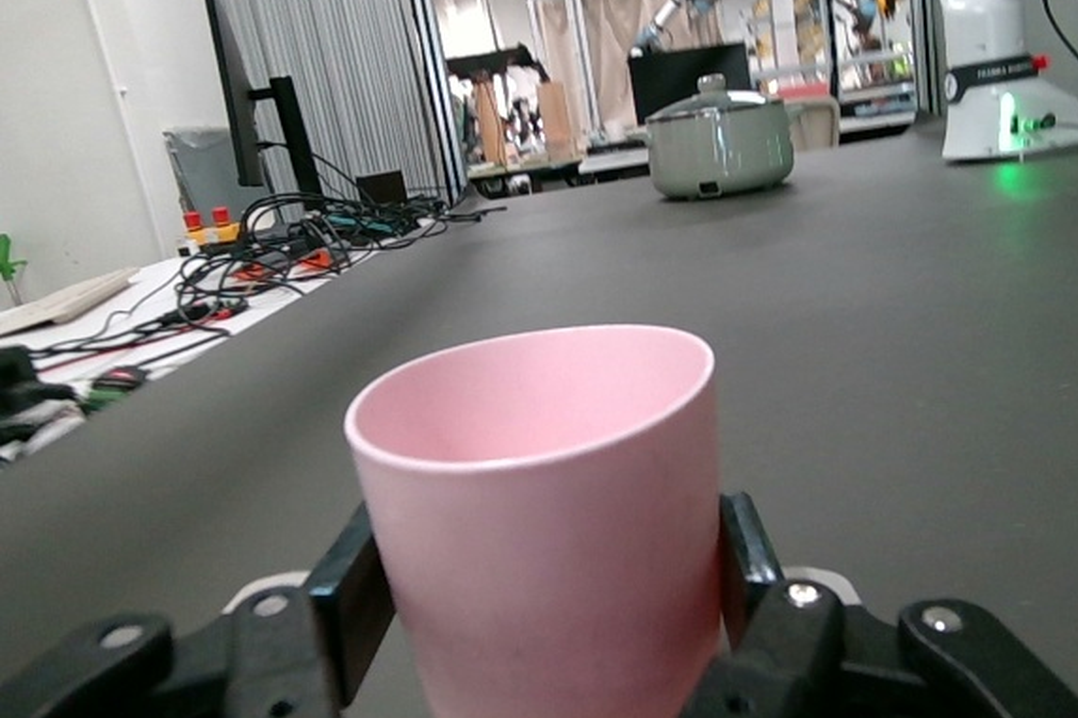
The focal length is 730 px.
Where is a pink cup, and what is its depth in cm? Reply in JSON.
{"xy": [538, 468], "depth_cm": 10.6}
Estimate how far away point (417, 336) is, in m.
0.622
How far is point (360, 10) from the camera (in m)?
2.789
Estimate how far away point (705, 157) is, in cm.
116.0
